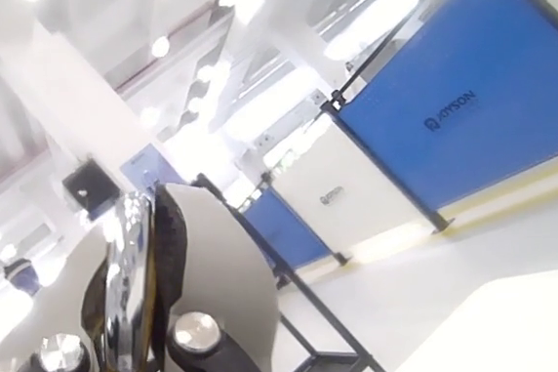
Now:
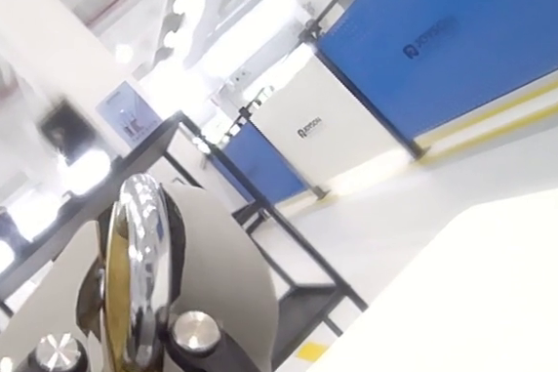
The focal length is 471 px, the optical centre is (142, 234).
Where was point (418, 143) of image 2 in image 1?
[442, 214]
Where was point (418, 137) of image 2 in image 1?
[441, 208]
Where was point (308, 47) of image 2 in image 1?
[330, 117]
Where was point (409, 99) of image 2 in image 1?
[431, 170]
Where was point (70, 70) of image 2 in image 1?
[98, 132]
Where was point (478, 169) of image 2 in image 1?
[502, 241]
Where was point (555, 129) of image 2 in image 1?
out of view
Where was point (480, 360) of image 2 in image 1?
out of view
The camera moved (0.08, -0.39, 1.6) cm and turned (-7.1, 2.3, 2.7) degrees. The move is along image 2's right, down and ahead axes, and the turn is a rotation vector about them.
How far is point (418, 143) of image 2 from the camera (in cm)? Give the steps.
Same point in image 1: (442, 214)
Lens distortion: too large to triangulate
Estimated depth ≈ 310.4 cm
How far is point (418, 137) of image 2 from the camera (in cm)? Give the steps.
Same point in image 1: (441, 208)
Lens distortion: too large to triangulate
Estimated depth ≈ 307.1 cm
